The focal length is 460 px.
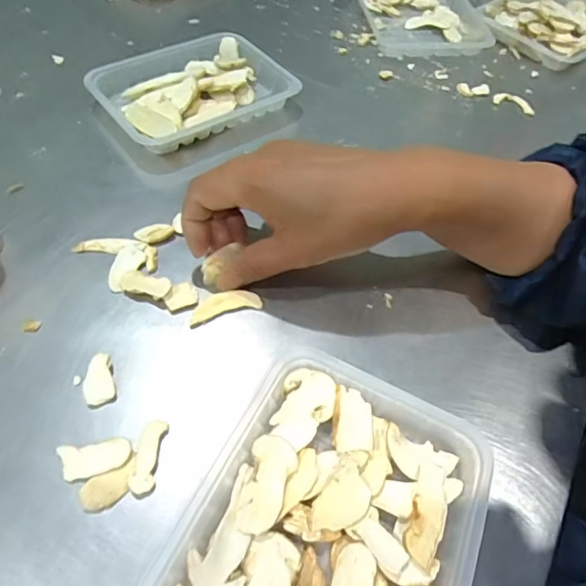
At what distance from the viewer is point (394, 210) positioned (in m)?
0.259

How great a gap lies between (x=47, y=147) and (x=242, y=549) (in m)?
0.348

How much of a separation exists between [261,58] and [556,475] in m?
0.422

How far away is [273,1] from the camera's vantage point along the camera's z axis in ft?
1.886

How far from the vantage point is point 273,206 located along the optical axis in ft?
0.869

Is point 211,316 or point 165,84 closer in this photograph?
point 211,316

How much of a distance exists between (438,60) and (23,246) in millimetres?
454

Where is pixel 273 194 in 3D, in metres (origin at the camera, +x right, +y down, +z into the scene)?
(-0.011, -0.055, 0.260)

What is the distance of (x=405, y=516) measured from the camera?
0.227 metres

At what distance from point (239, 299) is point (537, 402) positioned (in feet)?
0.644

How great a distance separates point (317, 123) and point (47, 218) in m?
0.250

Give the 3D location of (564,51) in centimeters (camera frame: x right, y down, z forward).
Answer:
(31.4, -27.9, 53.6)

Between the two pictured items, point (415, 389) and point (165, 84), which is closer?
point (415, 389)

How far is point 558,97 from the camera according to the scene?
0.492m

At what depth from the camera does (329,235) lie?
0.267 meters

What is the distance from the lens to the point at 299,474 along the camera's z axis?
23.2 cm

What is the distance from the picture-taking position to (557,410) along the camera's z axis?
281 millimetres

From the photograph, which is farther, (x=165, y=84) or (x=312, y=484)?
(x=165, y=84)

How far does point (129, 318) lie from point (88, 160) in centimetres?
16.6

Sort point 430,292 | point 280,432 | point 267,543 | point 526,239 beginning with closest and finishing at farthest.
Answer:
1. point 267,543
2. point 280,432
3. point 526,239
4. point 430,292

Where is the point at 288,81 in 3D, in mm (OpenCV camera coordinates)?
(-4, -196, 430)

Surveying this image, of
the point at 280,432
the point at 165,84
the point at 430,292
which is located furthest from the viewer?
the point at 165,84

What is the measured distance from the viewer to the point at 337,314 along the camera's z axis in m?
0.308
